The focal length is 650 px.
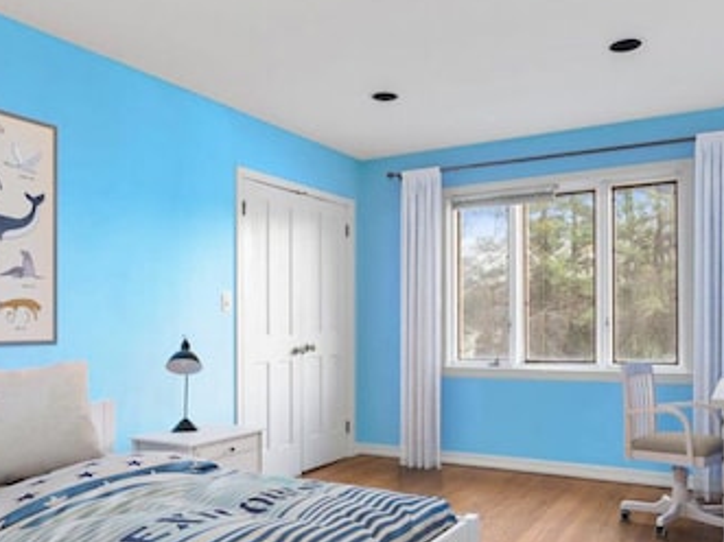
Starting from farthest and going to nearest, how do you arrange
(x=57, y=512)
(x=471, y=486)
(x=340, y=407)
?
(x=340, y=407) > (x=471, y=486) > (x=57, y=512)

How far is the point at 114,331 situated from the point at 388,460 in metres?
2.63

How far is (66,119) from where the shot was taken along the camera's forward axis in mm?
3306

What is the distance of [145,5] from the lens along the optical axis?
2.99m

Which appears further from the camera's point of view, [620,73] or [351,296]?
[351,296]

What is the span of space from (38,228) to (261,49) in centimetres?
140

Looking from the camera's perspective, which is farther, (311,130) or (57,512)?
(311,130)

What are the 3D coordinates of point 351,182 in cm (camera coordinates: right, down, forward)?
(-8, -72, 552)

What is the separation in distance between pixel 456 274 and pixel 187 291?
227 centimetres

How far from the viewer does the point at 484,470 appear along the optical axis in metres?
4.77

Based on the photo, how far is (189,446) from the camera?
310cm

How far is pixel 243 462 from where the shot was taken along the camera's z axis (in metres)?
3.43

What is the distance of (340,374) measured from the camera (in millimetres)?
5306

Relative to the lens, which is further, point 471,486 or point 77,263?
point 471,486

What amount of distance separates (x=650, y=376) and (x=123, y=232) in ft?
10.2

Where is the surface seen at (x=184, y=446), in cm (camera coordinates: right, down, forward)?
(-85, 86, 311)

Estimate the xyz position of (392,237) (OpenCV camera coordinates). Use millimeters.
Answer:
(262, -262, 5404)

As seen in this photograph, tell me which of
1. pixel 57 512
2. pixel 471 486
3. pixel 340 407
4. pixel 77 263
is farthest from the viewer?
pixel 340 407

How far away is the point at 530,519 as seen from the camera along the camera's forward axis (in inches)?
140

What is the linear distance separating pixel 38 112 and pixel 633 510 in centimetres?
372

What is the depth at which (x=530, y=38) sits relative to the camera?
3256mm

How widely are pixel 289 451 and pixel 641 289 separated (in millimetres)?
2767

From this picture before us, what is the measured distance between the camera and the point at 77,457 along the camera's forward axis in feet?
8.71
